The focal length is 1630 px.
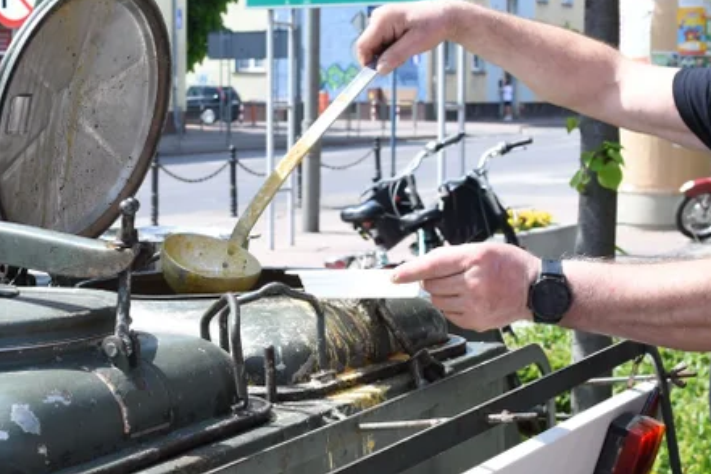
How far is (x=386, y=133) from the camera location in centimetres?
4320

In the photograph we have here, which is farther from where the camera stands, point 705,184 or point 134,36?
point 705,184

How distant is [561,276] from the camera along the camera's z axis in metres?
2.36

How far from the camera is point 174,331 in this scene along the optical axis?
9.08 feet

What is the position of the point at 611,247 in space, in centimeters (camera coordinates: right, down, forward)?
(80, 3, 510)

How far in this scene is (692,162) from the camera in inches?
643

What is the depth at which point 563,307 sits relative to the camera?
92.5 inches

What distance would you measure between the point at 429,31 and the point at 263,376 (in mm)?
799

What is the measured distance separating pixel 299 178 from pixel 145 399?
14758 mm

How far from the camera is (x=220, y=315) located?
2719mm

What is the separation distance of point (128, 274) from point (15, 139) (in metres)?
0.85

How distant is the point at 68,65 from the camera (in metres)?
3.23

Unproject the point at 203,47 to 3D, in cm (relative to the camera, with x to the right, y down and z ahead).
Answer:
(-411, -513, 4393)

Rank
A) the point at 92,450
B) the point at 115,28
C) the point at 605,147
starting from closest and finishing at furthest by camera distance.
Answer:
1. the point at 92,450
2. the point at 115,28
3. the point at 605,147

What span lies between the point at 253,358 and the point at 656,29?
43.3ft

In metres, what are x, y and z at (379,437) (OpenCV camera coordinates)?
(0.04, 0.34, 2.75)

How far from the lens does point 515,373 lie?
3393 mm

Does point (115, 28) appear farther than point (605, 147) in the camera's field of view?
No

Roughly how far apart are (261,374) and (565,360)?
3715mm

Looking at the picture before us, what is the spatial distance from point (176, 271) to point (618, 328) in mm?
1002

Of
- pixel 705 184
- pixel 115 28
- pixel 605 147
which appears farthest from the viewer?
pixel 705 184

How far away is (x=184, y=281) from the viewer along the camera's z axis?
3.10 m

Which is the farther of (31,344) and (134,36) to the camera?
(134,36)
